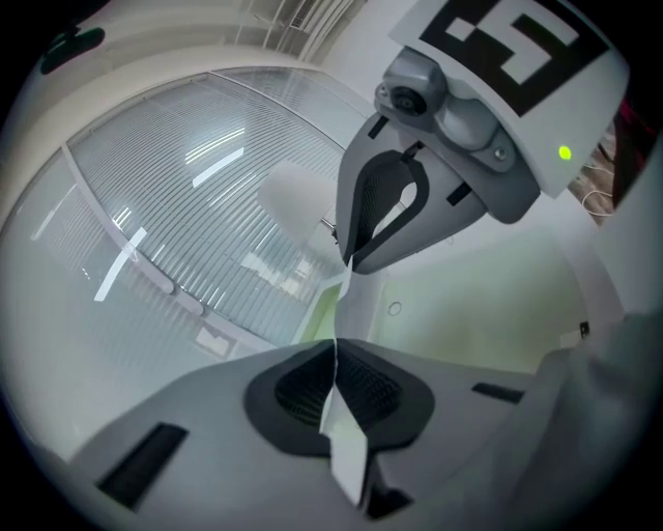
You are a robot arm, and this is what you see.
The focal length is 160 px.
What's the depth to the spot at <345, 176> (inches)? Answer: Close to 4.0 inches.
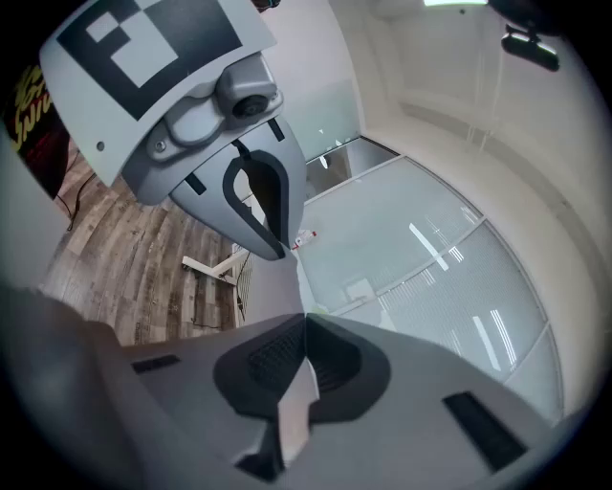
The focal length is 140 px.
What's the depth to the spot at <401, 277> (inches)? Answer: Close to 31.1 inches.
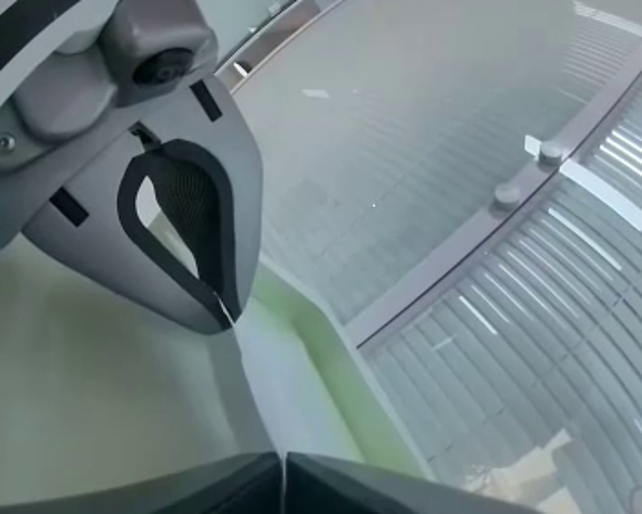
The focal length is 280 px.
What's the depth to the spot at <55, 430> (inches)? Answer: Close to 2.9 inches.
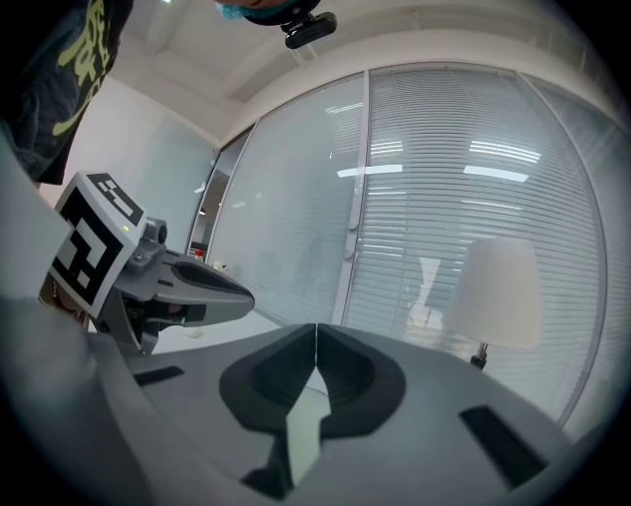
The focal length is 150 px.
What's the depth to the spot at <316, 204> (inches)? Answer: Close to 24.2 inches.
